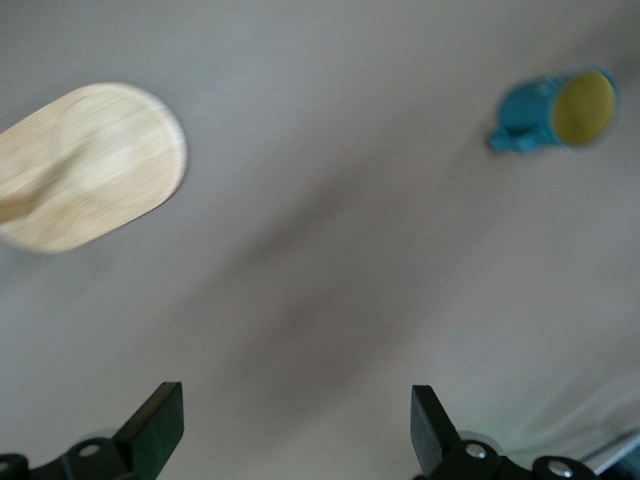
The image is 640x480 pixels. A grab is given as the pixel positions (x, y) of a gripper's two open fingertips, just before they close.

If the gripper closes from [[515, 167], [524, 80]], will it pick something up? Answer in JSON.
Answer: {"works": false, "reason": "slips"}

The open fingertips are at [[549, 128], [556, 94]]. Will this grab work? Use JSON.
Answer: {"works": false, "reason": "too_narrow"}

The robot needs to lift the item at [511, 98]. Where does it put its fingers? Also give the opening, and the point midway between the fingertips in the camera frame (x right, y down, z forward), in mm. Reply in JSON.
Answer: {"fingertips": [[550, 153], [560, 68]], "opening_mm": 90, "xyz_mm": [260, -148, 430]}

